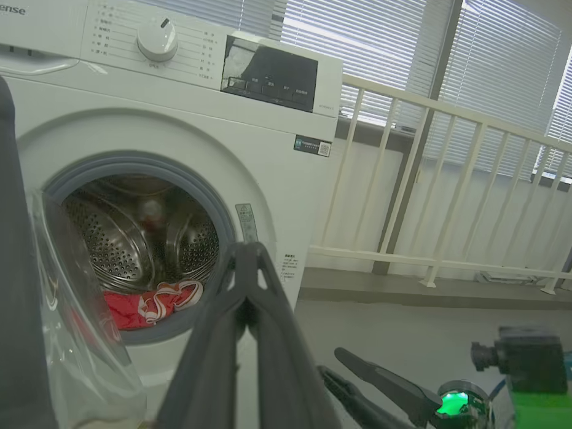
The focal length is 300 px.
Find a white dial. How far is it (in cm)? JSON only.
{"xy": [156, 40], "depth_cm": 39.6}
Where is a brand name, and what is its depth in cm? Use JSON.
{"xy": [2, 7], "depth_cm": 35.3}
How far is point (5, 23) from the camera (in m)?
0.358
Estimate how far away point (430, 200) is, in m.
1.769
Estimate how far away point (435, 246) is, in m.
1.867
